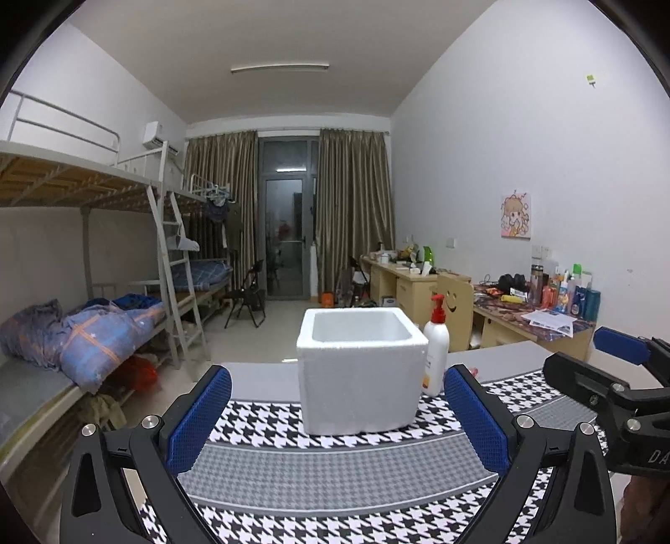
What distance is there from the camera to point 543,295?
1026 mm

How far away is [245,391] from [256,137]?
4.040 m

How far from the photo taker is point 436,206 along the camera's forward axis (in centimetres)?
251.3

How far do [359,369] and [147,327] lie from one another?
1.604m

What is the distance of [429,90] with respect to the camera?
85.89 inches

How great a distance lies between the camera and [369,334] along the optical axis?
48.2 cm

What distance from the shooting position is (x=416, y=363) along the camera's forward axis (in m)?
0.331

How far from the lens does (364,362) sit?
32.7 centimetres

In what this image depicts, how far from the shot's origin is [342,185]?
368.9 cm

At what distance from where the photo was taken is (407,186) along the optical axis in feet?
10.566

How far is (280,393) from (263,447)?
0.149 m

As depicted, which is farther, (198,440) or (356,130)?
(356,130)

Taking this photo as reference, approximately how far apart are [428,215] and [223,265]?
2.772 m

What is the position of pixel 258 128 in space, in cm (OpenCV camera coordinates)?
(-123.6, -257.2, 334.8)

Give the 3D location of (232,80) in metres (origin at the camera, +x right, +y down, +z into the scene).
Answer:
(-1.348, -2.713, 2.280)

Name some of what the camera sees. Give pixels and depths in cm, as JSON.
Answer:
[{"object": "houndstooth table mat", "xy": [335, 469], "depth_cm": 29.0}]

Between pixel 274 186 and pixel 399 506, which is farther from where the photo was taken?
pixel 274 186

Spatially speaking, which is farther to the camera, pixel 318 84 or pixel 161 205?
pixel 318 84
